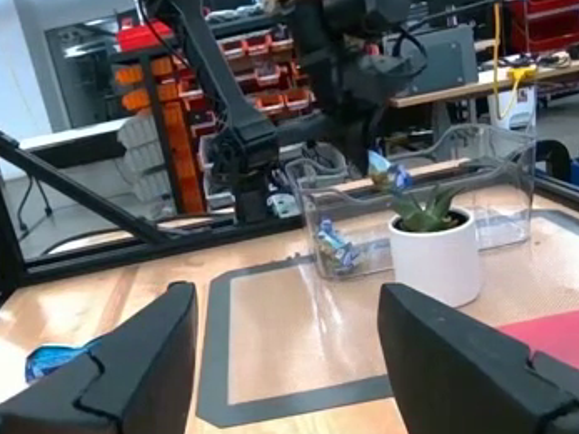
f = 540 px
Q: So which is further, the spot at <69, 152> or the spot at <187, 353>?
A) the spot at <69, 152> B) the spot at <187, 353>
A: A
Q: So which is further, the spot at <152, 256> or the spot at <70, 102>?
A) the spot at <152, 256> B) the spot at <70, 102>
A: B
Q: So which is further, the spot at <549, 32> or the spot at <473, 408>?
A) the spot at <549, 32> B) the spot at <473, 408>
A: A
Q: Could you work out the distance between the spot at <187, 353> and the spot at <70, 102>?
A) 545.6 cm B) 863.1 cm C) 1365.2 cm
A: A
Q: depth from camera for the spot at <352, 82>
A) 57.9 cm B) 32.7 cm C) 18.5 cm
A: A
